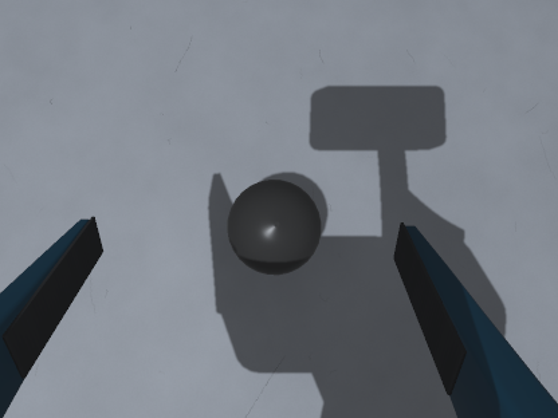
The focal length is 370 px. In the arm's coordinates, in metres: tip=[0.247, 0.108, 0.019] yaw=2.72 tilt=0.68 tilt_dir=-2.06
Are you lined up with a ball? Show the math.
Ball: at (274, 227)
Going straight down, the gripper lands at: (248, 237)
Error right in the image ≈ 0.011 m
Error up in the image ≈ 0.005 m
Image right, in the arm's axes = (cos(yaw), sin(yaw)) = (cos(2.72), sin(2.72)) = (-0.912, 0.409)
Image up, in the arm's axes = (-sin(yaw), cos(yaw)) = (-0.409, -0.912)
Move = error right × image right + error up × image up = 0.011 × (-0.912, 0.409) + 0.005 × (-0.409, -0.912) = (-0.012, 0.000) m
Target = tip + move = (0.247, 0.108) + (-0.012, 0.000) = (0.235, 0.108) m
Length of the move = √((-0.012)² + 0.000²) = 0.012 m
Lined up (within 0.02 m)? 0.012 < 0.02, so yes
